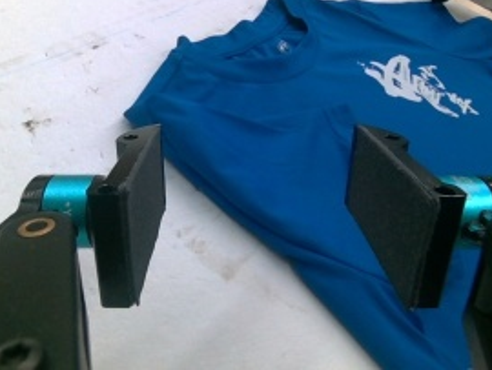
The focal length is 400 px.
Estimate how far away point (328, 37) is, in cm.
32.3
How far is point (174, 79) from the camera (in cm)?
23.6
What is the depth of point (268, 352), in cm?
15.0
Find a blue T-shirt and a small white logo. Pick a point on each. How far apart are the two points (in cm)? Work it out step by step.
Blue T-shirt: at (257, 95), depth ≈ 24.9 cm
Small white logo: at (420, 86), depth ≈ 30.7 cm
Difference in the image plane ≈ 13.3 cm
Depth difference = 30.7 - 24.9 = 5.8 cm
Total distance = √(difference in the image plane² + depth difference²) = √(13.3² + 5.8²) = 14.5 cm
